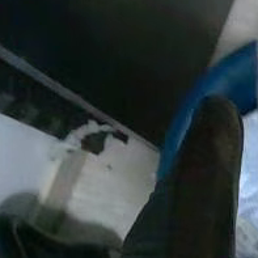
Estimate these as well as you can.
Camera-to-spot at (78, 101) range, in centimeters?
I'd say 50 cm.

Which is closer to the camera if you compare the spot at (57, 75) and the spot at (29, 152)?
The spot at (57, 75) is closer.

Give the depth of the spot at (68, 195) relative to the camera. (Unit: centimeters)
78 cm or so.

What distance separates the spot at (35, 185) from the camera, in centimeters?
I'd estimate 72 cm.

how far apart the spot at (93, 193) and the spot at (29, 152)
(Unit: centimeters)
I get 15 cm.

Are the camera and the spot at (93, 193) more than 200 cm apart?
Nope

